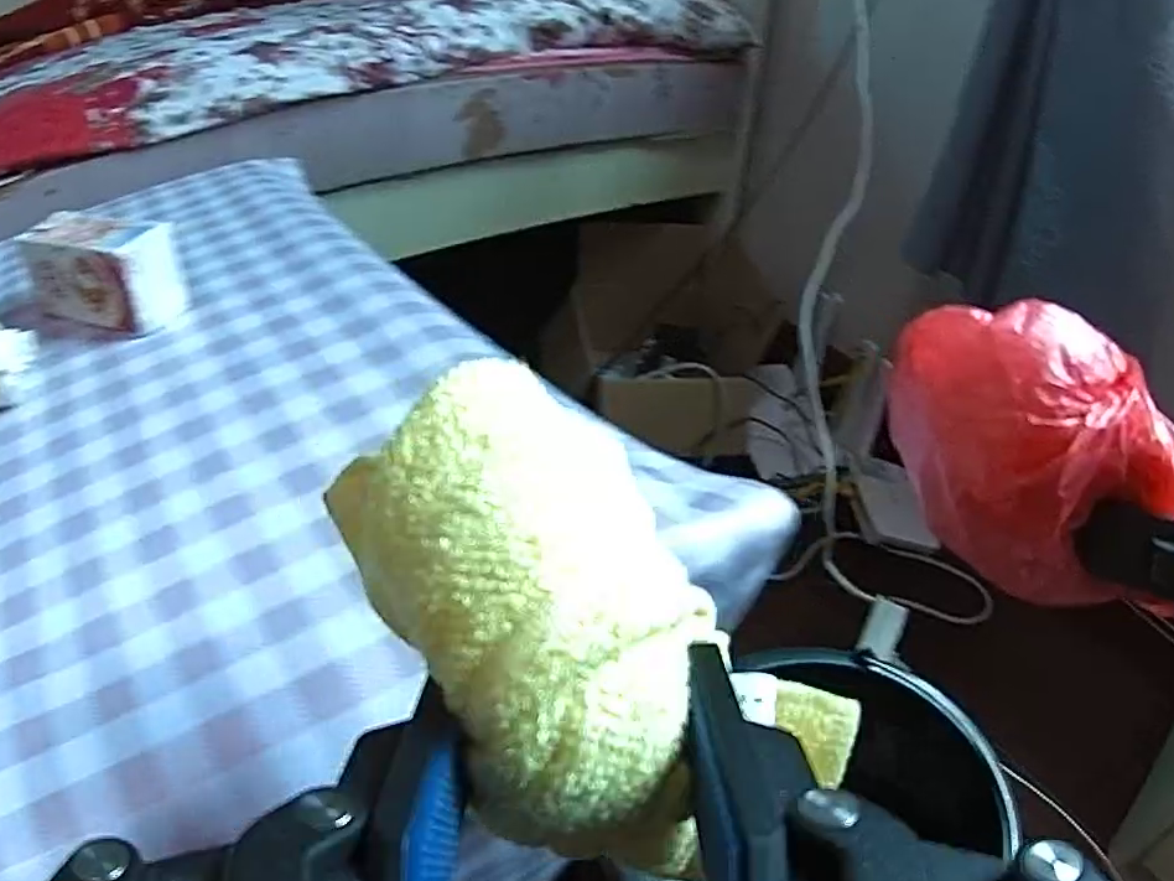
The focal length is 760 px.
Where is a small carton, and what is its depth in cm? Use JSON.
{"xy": [104, 276], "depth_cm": 31.6}
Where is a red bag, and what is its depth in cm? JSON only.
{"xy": [1045, 450], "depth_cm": 13.5}
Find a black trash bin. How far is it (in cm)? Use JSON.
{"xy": [946, 747], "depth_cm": 41.6}
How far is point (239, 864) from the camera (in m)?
0.065
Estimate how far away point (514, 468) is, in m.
0.110
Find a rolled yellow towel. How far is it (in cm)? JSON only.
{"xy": [525, 586], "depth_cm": 10.2}
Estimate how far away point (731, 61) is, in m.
0.912
